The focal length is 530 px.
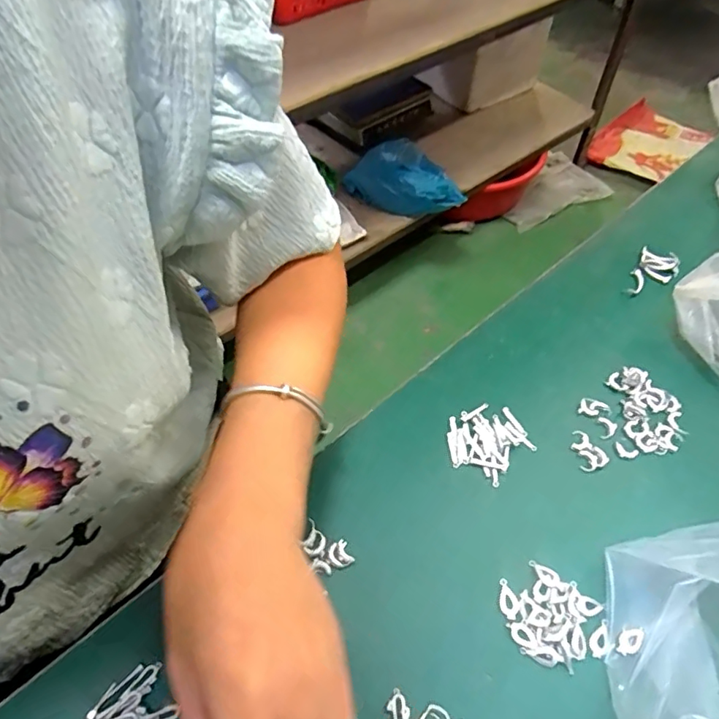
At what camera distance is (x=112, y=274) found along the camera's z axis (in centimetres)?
21.3

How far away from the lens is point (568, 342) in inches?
16.22

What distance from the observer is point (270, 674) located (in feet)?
0.600

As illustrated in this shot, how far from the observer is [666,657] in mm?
274

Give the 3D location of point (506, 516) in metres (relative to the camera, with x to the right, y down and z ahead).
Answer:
(0.090, 0.096, 0.327)

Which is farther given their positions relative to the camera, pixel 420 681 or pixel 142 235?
pixel 420 681

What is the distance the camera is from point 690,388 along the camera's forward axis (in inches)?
14.89

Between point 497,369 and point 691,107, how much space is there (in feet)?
6.905

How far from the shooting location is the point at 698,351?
38.8 cm

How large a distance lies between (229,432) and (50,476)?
0.261 feet

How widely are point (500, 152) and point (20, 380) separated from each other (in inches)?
53.62

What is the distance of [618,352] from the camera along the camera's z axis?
402 mm

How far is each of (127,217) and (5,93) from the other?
0.056 meters

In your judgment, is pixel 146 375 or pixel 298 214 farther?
pixel 298 214

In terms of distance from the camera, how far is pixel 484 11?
1154 millimetres

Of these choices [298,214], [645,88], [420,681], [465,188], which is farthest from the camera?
[645,88]

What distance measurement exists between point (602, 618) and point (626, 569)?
1.20 inches

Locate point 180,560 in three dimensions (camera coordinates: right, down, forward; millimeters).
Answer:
(-74, 83, 221)

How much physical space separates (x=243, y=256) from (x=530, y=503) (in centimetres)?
23.1

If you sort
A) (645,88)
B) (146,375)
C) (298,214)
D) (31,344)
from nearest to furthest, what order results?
(31,344), (146,375), (298,214), (645,88)

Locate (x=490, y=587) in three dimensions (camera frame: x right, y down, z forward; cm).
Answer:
(7.4, 12.9, 30.0)

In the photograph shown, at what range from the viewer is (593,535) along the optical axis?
0.318 meters

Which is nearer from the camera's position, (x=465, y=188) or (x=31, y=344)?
(x=31, y=344)
